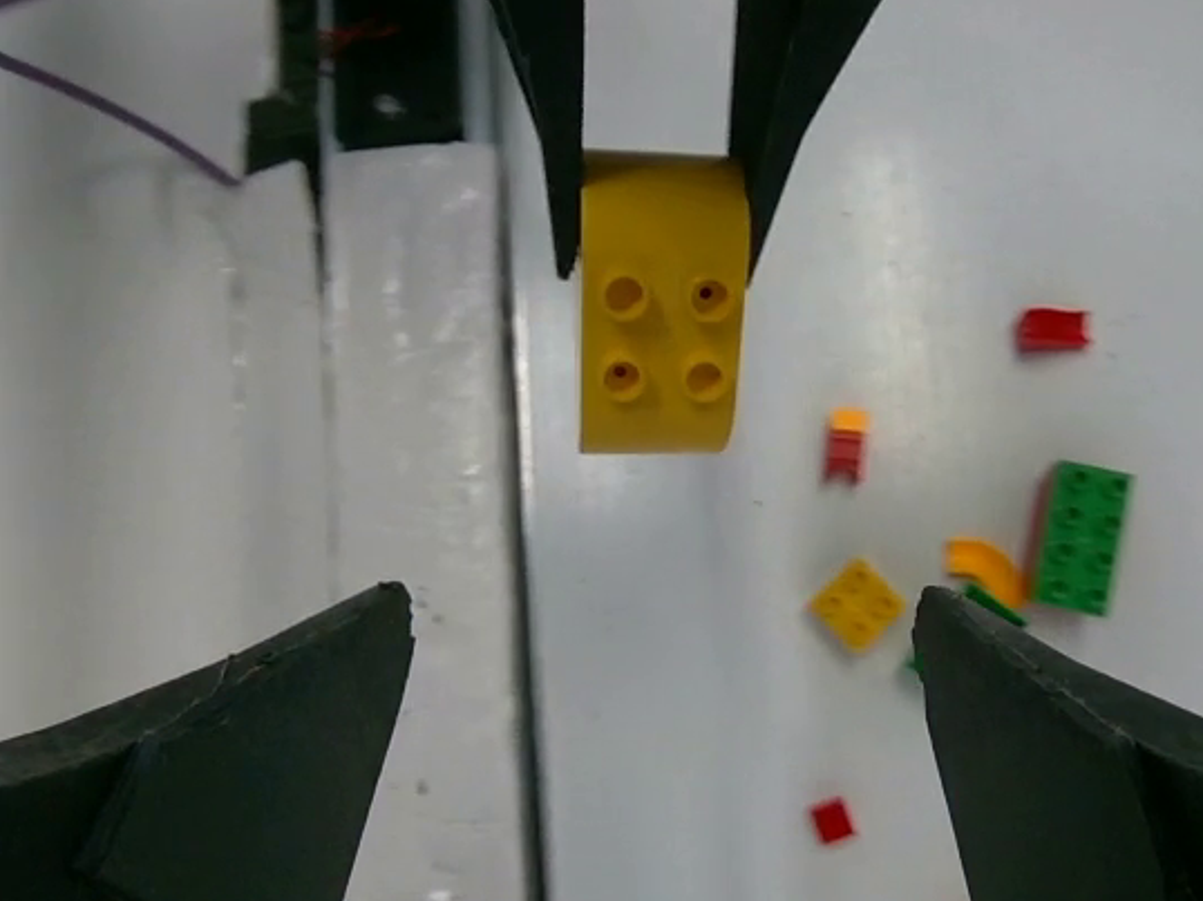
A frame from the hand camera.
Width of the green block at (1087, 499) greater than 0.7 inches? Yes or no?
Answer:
Yes
